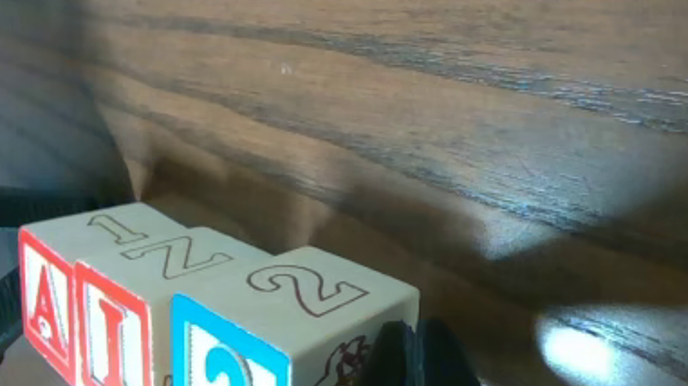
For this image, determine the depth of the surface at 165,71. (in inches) roughly 5.7 inches
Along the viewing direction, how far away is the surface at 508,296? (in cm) roughly 8.9 centimeters
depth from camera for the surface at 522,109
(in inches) roughly 3.2 inches
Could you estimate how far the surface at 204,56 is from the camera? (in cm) roughly 13.4 centimeters
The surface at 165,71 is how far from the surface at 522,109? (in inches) roughly 3.8 inches
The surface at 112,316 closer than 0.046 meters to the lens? no
